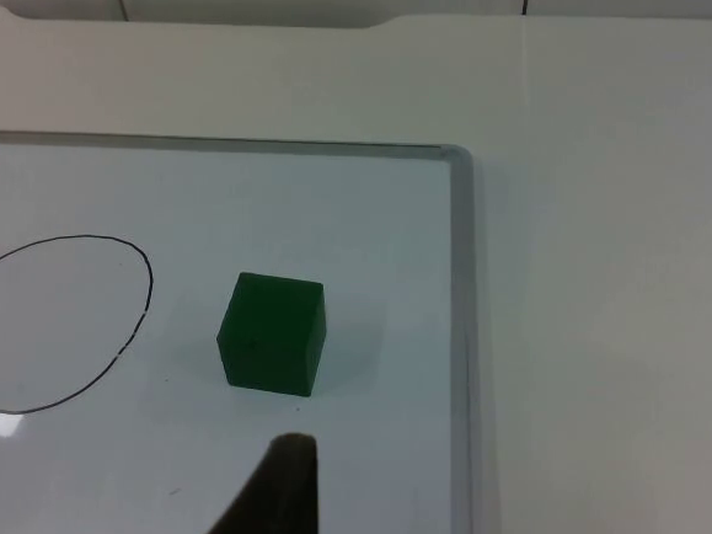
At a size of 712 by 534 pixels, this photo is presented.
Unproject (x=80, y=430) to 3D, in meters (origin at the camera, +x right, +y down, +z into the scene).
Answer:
(-0.154, 0.091, 0.418)

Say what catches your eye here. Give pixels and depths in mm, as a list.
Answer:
- marked circle (49, 322): 471 mm

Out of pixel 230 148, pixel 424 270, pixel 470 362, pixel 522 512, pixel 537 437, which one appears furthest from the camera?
pixel 230 148

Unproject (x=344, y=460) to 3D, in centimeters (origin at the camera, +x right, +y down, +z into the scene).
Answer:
(-0.6, 10.4, 40.0)

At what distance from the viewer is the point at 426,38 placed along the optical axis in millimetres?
693

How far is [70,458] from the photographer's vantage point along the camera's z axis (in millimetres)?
406

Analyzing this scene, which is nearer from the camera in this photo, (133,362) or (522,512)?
(522,512)

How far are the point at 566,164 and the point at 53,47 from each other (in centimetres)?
47.1

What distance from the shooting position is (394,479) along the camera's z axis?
1.288ft

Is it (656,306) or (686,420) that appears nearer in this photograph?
(686,420)

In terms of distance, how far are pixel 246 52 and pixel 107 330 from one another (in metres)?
0.327

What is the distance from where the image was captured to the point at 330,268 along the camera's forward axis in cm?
49.6

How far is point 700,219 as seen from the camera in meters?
0.522

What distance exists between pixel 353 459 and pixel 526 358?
12.2 cm

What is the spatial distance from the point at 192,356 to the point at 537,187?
0.275 meters

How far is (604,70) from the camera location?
0.649 meters

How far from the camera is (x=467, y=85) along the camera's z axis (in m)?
0.641

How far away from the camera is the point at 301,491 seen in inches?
3.79
